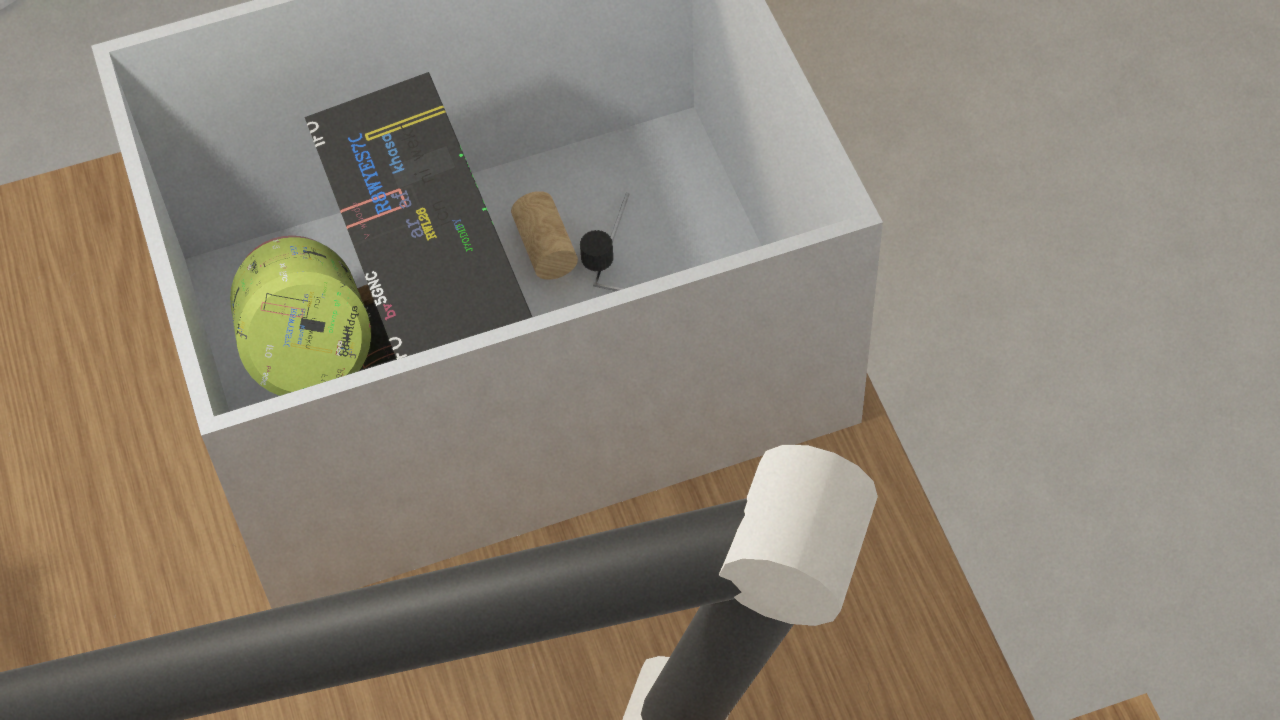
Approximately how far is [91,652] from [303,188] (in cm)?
50.4

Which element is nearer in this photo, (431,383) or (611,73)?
(431,383)

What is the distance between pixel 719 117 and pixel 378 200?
307 millimetres

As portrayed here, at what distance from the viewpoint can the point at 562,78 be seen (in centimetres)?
144.7

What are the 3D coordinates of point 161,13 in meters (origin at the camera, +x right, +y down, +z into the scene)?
(-0.579, -0.420, 2.522)

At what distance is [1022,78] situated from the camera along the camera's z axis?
242.1cm

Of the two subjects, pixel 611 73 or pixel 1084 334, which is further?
pixel 1084 334

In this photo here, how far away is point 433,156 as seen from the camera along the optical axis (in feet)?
4.130

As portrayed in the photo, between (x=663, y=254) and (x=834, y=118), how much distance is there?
99.0cm

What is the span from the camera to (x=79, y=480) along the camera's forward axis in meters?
1.370

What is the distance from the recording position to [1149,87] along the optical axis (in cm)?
240.8

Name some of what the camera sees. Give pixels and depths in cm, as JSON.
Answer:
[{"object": "cylinder", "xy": [544, 235], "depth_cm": 142.6}, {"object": "box", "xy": [416, 217], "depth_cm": 124.0}]

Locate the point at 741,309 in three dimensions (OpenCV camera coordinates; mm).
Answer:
(59, -29, 1213)

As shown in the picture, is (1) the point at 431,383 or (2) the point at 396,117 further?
(2) the point at 396,117

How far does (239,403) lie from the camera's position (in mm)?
1396

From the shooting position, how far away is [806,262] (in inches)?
47.12

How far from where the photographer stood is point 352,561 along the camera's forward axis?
1.291 metres

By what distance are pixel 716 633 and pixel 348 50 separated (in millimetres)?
541
